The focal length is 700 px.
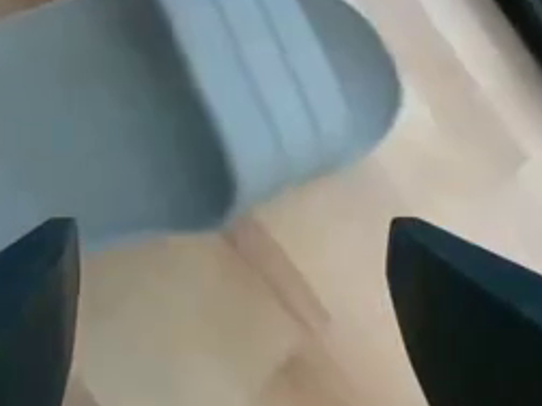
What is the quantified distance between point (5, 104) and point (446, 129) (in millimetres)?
230

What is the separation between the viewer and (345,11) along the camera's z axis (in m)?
0.328

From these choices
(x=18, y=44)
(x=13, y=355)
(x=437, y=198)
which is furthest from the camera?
(x=437, y=198)

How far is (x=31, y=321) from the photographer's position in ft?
0.260

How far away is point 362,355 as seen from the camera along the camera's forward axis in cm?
32.6

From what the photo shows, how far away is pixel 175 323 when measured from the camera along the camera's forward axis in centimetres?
27.9

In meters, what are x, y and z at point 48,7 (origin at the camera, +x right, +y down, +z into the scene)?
(-0.089, -0.078, 0.266)

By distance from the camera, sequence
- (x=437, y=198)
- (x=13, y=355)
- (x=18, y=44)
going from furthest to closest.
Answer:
(x=437, y=198)
(x=18, y=44)
(x=13, y=355)

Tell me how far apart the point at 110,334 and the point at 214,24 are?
0.124 m

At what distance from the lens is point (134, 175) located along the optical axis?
0.892 feet

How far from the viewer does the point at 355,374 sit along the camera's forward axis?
32.2 cm

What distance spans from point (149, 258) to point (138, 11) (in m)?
0.098

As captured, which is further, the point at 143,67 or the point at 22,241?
the point at 143,67

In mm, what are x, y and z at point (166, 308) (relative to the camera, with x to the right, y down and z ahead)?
(-42, 41, 278)

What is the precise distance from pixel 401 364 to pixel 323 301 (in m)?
0.050

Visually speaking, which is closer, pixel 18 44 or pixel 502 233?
pixel 18 44

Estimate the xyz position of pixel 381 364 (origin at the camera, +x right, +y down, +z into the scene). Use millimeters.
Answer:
(48, 72, 331)

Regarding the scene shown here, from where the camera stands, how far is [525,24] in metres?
0.422

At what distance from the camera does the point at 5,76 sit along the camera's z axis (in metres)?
0.254

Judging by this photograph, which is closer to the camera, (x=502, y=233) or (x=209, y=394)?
(x=209, y=394)

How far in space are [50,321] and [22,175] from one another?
182 mm

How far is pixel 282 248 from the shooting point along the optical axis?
1.022 feet

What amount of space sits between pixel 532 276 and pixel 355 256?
246mm
